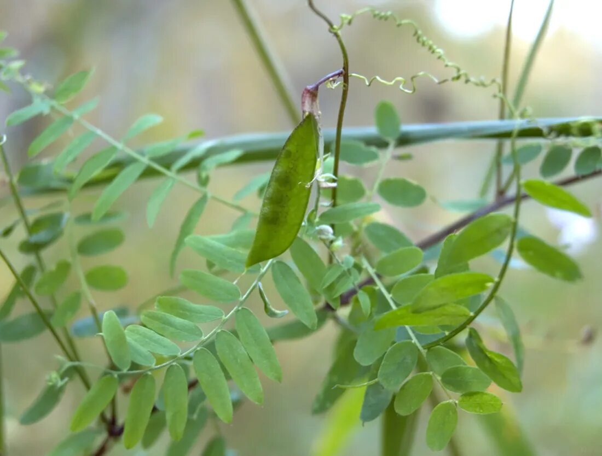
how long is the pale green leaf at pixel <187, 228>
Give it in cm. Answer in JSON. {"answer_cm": 1.6}
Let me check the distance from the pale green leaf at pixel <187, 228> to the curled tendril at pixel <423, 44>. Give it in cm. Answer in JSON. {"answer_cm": 5.4}
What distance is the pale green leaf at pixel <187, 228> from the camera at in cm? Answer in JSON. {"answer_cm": 13.5}
